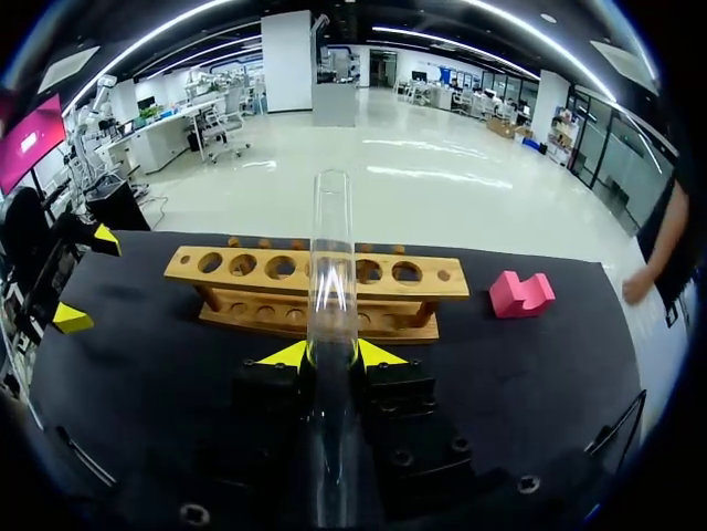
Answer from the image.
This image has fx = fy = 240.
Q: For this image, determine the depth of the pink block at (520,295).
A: 0.194 m
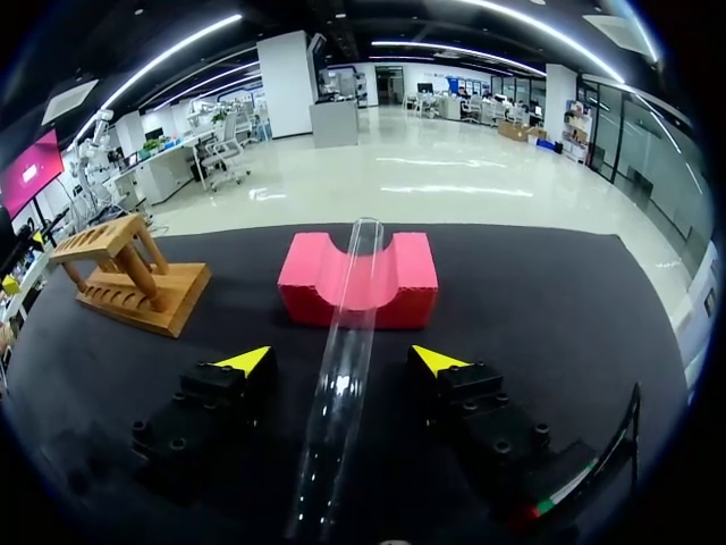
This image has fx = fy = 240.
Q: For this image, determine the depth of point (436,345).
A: 0.123 m
